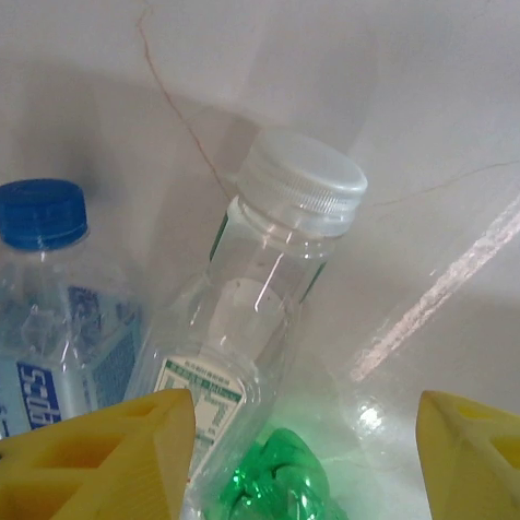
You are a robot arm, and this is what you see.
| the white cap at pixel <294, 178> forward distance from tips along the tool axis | 2.1 inches. |
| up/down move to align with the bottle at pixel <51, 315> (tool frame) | 0.9 inches down. |
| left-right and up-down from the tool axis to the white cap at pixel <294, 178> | 0.1 inches to the left and 1.4 inches up. |
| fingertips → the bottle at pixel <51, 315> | 4.9 inches. |
